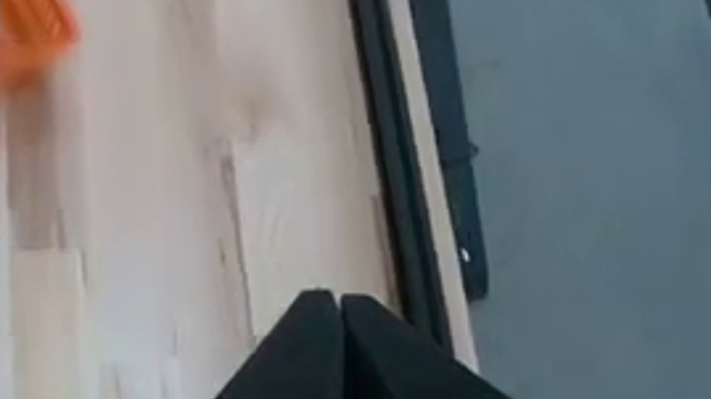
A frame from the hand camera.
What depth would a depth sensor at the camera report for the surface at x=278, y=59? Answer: 55.0 centimetres.
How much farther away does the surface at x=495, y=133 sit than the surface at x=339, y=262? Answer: 117.8 centimetres.
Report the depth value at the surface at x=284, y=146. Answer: 53.1 centimetres.
